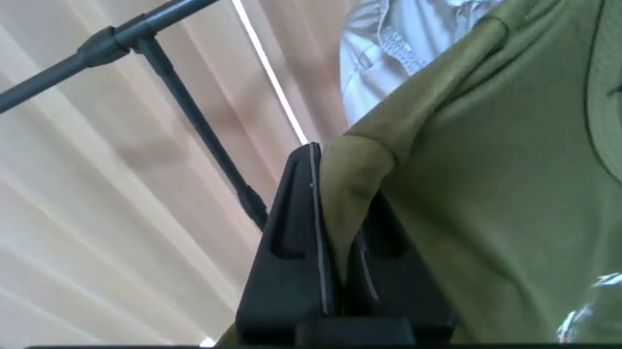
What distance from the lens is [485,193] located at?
188 millimetres

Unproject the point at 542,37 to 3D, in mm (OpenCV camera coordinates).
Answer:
(119, -70, 173)

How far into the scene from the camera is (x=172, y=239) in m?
0.832

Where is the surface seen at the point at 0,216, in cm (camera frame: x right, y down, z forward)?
(-66.4, 9.1, 68.7)

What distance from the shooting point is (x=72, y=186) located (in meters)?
0.676

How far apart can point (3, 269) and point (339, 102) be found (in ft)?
2.901

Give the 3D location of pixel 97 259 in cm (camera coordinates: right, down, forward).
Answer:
(-52.9, 21.1, 80.9)

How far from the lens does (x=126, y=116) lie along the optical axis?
611mm

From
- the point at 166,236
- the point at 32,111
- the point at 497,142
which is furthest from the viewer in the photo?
the point at 166,236

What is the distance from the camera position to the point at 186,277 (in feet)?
3.064

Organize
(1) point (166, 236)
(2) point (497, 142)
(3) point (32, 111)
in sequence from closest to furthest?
(2) point (497, 142), (3) point (32, 111), (1) point (166, 236)

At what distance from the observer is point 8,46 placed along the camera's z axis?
1.669 ft

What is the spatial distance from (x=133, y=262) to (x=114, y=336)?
0.356 m

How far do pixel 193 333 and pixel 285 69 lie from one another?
3.100 feet

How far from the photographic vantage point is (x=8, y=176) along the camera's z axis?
25.18 inches

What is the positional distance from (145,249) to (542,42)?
88.3 cm

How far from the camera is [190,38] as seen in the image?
22.04 inches

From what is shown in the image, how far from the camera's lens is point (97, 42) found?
0.354 meters

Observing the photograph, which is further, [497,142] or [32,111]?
[32,111]

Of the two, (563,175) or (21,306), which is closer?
(563,175)

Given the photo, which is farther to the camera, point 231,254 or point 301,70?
point 231,254

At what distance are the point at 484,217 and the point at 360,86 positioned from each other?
1.520ft

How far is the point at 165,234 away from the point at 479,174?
2.583ft
